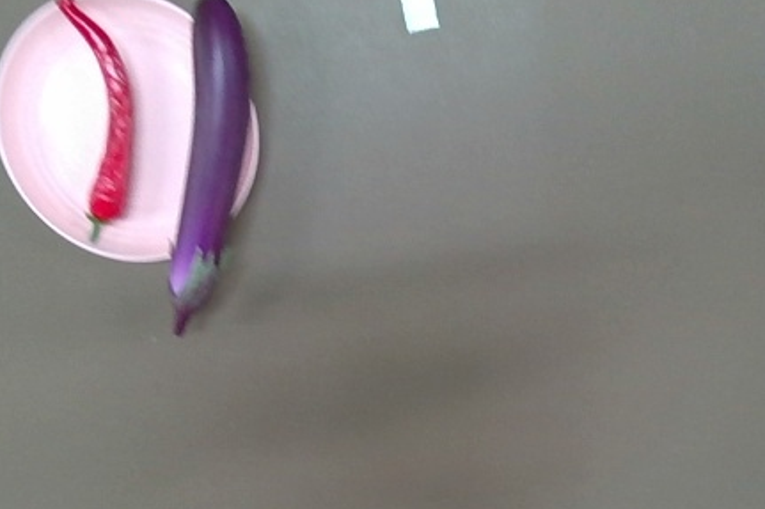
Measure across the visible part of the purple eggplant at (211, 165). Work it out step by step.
True size: about 22.7 cm
Edges: (198, 311), (227, 2)
Apparent size = sqrt((227 - 198)^2 + (311 - 2)^2) = 310 px
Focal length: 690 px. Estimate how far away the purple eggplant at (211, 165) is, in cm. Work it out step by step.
Distance from the camera = focal length * true size / apparent size = 690 * 22.7 / 310 = 50.5 cm
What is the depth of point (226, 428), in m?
0.64
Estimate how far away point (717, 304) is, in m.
0.61
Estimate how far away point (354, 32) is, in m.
0.53
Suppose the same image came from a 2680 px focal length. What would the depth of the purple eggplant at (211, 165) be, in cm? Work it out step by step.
Distance from the camera = focal length * true size / apparent size = 2680 * 22.7 / 310 = 196.2 cm
